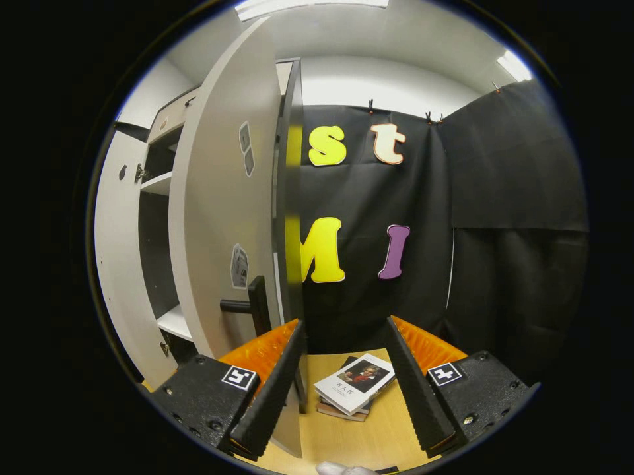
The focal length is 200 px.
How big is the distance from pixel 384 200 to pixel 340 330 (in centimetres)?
76.7

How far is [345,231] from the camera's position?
0.889 metres

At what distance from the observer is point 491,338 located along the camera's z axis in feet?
1.689

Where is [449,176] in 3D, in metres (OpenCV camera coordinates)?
(0.710, -0.405, 0.864)

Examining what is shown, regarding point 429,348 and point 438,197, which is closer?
point 429,348

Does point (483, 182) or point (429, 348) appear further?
point (483, 182)

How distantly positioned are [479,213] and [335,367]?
988 millimetres

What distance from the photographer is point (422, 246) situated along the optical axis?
894 millimetres

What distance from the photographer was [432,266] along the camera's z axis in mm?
891

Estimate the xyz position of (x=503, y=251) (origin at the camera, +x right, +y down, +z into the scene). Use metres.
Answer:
(0.786, 0.041, 0.550)

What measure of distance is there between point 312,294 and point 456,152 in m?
1.133

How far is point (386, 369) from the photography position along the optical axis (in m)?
0.456

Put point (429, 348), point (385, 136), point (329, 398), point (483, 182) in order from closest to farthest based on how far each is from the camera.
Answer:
point (429, 348) < point (329, 398) < point (483, 182) < point (385, 136)

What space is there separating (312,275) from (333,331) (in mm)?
361

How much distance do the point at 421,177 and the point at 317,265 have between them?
729mm

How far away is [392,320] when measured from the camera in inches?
5.15

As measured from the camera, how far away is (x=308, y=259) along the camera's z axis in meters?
0.887

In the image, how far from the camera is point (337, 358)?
657 millimetres

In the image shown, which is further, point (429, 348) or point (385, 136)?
point (385, 136)

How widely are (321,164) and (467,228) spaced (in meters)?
0.788

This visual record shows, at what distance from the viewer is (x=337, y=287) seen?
0.900 m

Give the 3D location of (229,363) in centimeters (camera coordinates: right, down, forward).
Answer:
(-5.1, 7.5, 7.8)

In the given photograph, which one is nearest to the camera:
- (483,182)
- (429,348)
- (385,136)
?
(429,348)
